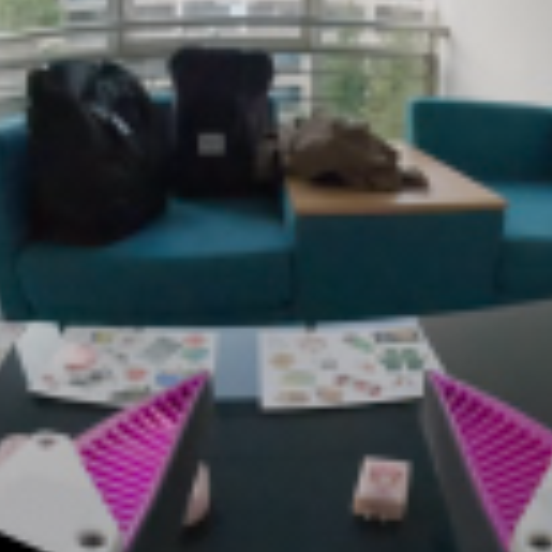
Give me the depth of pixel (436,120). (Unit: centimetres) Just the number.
146.4
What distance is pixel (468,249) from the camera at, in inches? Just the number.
37.2
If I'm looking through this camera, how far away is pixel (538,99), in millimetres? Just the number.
1697
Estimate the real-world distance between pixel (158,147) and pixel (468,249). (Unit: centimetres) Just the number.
79.3
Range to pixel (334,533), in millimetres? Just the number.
331
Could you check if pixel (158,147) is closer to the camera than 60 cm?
No.
